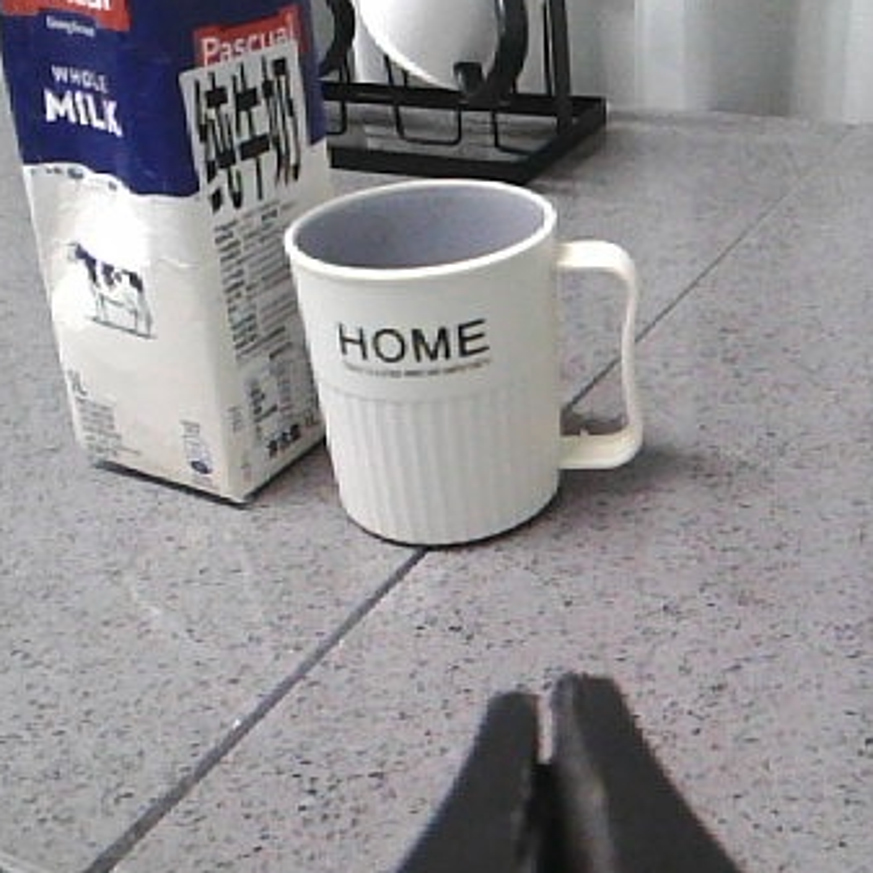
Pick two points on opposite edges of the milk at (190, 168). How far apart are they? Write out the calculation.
Real span ≈ 9.4 cm
Edges: (26, 188), (327, 153)
Span in the image = sqrt((327 - 26)^2 + (188 - 153)^2) = 303 px
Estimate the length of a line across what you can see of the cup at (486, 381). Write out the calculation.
Real span ≈ 11.5 cm
Edges: (444, 183), (517, 528)
Span in the image = sqrt((517 - 444)^2 + (528 - 183)^2) = 353 px
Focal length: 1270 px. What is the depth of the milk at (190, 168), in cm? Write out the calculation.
Distance = focal length * real span / span in the image = 1270 * 9.4 / 303 = 39.4 cm
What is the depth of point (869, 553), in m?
0.391
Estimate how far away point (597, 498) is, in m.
0.424
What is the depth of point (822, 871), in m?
0.288
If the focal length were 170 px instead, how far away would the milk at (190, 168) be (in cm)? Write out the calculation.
Distance = focal length * real span / span in the image = 170 * 9.4 / 303 = 5.3 cm
